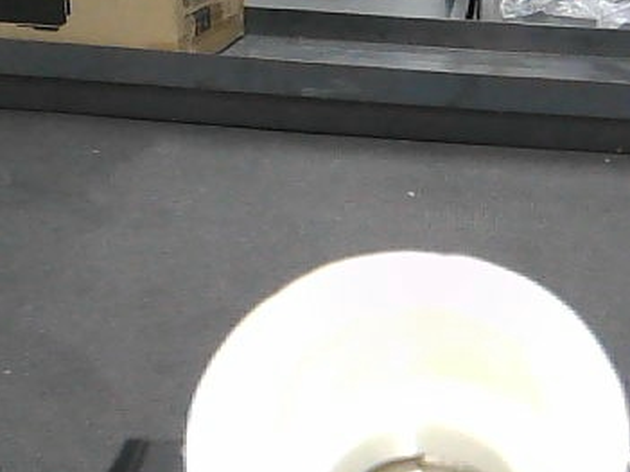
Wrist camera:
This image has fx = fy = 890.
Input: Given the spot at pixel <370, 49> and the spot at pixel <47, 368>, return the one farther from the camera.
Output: The spot at pixel <370, 49>.
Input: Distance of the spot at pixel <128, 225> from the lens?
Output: 77.7 cm.
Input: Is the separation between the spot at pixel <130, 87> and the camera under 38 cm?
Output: No.
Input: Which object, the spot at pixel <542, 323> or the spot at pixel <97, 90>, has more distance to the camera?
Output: The spot at pixel <97, 90>.
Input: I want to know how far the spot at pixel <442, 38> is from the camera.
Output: 112.2 cm.
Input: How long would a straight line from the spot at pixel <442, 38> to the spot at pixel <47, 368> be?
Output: 69.5 cm.
